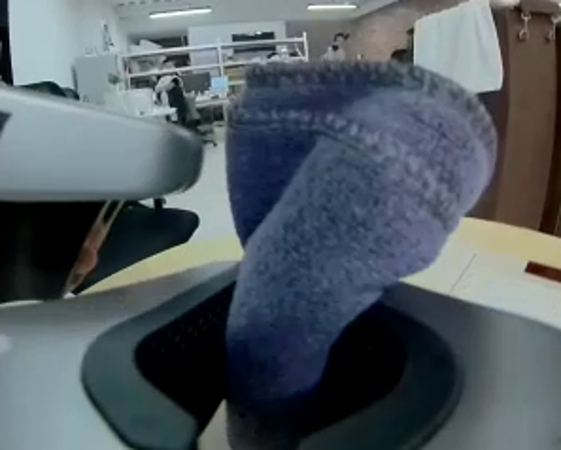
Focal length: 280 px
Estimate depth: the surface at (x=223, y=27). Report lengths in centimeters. 408.5 centimeters or so.
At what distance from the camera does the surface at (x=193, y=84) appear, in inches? The camera is 171.6 inches from the surface at (x=193, y=84).
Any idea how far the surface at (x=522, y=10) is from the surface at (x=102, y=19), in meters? Approximately 4.588 meters.
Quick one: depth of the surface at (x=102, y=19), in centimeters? Somewhere near 286.5 centimeters.
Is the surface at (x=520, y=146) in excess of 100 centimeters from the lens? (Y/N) N.
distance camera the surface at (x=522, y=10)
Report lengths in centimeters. Looks like 39.7 centimeters.
